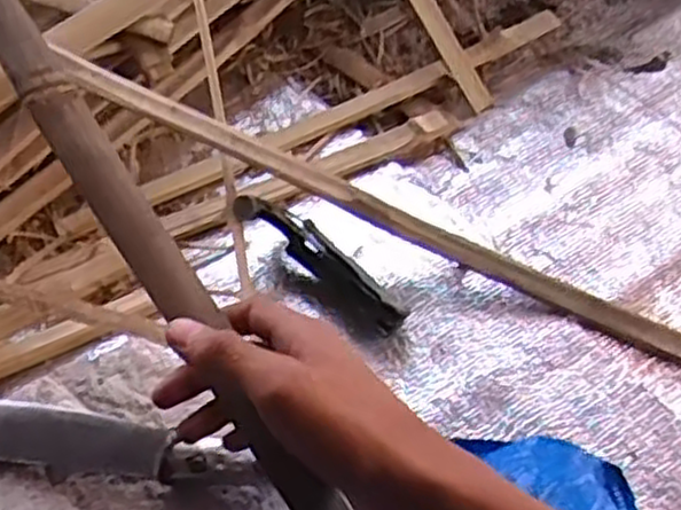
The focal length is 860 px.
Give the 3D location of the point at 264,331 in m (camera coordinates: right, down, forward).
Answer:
(-0.038, 0.038, 0.417)

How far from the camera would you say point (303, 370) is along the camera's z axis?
13.99 inches

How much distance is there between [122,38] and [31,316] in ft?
0.84

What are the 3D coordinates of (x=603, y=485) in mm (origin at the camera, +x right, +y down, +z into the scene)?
(134, 119, 446)

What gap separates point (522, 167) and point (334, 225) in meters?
0.17

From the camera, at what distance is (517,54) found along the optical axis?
0.90 metres

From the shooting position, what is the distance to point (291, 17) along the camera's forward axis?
88.5 cm

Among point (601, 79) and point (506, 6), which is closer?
point (601, 79)

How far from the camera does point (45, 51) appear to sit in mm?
423

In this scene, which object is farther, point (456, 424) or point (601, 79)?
point (601, 79)

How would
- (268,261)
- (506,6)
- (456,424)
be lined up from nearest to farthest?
(456,424) < (268,261) < (506,6)

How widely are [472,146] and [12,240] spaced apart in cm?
41.4

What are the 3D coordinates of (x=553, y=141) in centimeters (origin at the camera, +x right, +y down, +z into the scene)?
(18.6, -9.8, 79.1)

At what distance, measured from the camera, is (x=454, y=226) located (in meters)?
0.73

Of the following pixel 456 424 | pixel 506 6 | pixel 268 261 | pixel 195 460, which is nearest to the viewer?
pixel 195 460

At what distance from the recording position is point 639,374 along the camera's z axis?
65.3 cm

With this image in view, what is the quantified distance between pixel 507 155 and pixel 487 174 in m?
0.03

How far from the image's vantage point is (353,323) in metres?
0.66

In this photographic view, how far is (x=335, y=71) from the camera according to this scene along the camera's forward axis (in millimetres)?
864

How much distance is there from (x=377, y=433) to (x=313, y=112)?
52.8 centimetres

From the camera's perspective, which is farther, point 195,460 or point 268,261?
point 268,261

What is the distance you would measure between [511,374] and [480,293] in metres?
0.07

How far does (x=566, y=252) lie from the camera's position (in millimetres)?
713
